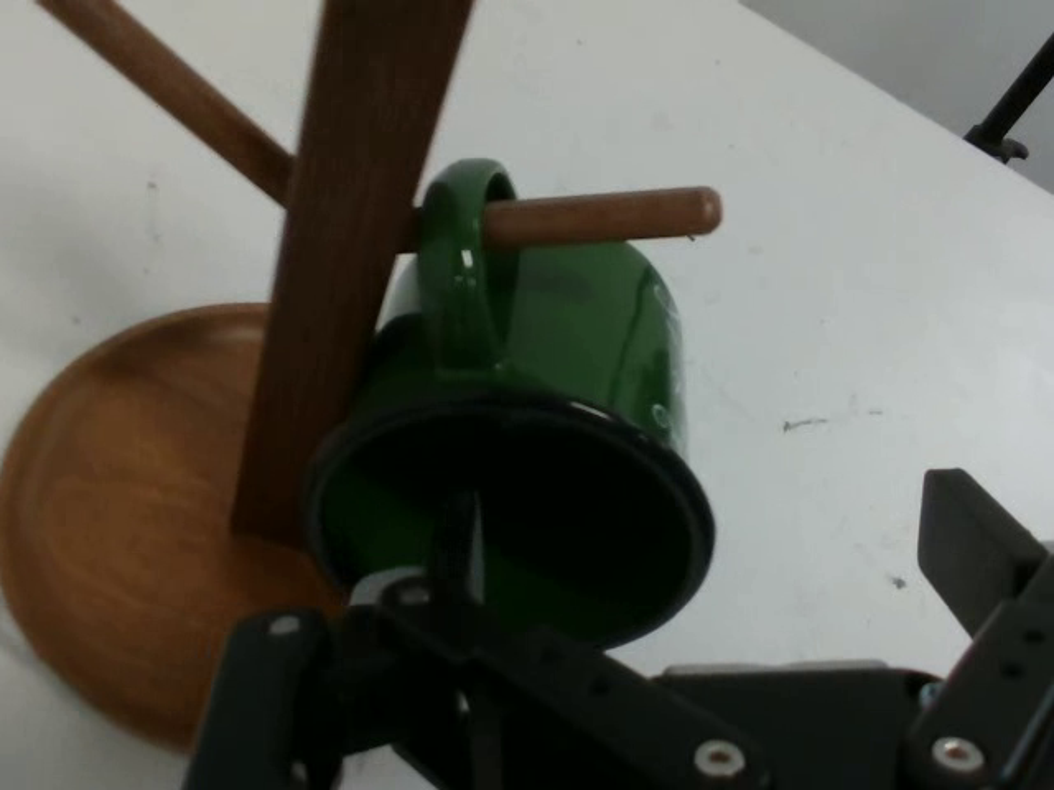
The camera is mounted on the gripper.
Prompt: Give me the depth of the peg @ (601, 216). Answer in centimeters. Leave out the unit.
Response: 18.6

